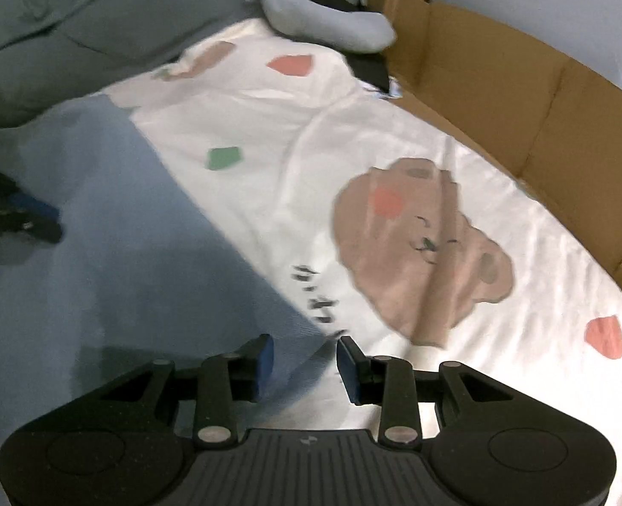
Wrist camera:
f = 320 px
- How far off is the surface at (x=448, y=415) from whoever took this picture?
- I'd say 2.7 inches.
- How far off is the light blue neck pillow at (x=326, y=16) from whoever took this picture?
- I'd say 18.7 inches.
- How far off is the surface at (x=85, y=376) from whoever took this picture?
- I'd say 6.0 inches.
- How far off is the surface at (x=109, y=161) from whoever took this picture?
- I'd say 10.0 inches.
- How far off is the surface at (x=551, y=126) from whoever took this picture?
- I'd say 13.8 inches.
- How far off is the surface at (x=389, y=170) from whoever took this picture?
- I'd say 13.2 inches.
